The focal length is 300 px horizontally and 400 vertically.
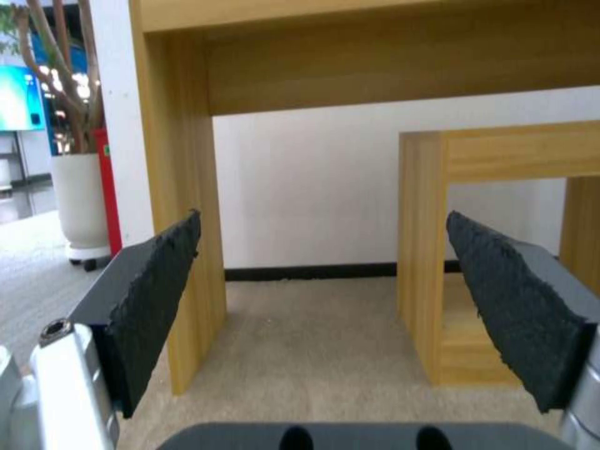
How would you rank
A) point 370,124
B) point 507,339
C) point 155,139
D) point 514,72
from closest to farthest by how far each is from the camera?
point 507,339
point 155,139
point 514,72
point 370,124

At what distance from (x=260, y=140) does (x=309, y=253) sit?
419 mm

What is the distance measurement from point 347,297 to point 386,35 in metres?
0.694

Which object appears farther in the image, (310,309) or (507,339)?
(310,309)

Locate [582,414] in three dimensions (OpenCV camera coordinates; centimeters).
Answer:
(6.7, 3.4, 7.0)

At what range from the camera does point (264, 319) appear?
107.1cm

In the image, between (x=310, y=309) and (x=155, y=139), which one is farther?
(x=310, y=309)

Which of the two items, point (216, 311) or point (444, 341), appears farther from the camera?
point (216, 311)

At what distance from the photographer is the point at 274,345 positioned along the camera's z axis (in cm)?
93.5

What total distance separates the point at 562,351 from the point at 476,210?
52.15 inches

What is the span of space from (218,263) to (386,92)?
0.702 m

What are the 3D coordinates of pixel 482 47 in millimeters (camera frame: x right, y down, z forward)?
(537, -390, 879)

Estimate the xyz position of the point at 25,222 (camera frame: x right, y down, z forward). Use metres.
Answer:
(-2.599, -0.006, 2.841)

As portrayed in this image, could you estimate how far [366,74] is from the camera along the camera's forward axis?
930mm

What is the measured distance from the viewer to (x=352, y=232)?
4.248 ft

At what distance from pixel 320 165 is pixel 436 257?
659 mm

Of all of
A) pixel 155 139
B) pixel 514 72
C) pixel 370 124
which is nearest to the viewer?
pixel 155 139

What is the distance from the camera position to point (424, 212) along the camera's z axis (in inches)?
30.32

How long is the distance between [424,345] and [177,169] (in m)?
0.731

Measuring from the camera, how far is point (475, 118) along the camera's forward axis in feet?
3.872

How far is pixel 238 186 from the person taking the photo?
1.313 m

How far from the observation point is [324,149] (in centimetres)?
125.9

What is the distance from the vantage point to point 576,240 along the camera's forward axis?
944mm
